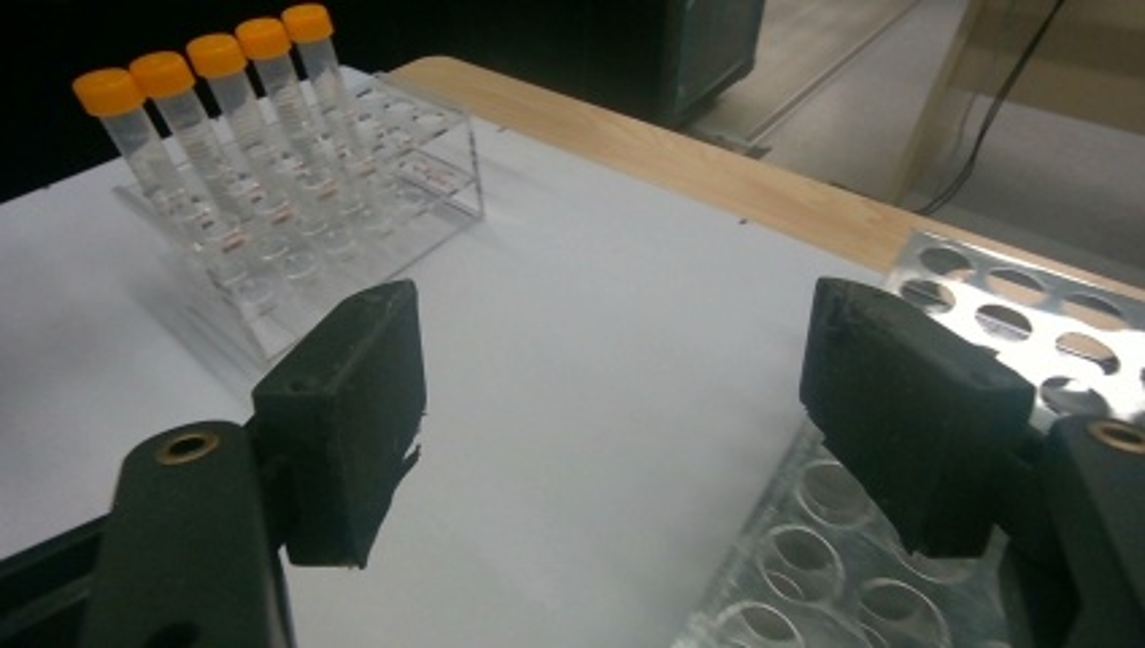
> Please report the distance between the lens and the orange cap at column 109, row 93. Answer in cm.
23.2 centimeters.
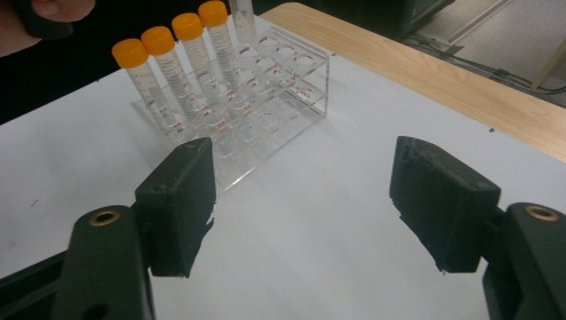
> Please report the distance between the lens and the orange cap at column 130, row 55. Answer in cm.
19.4 centimeters.
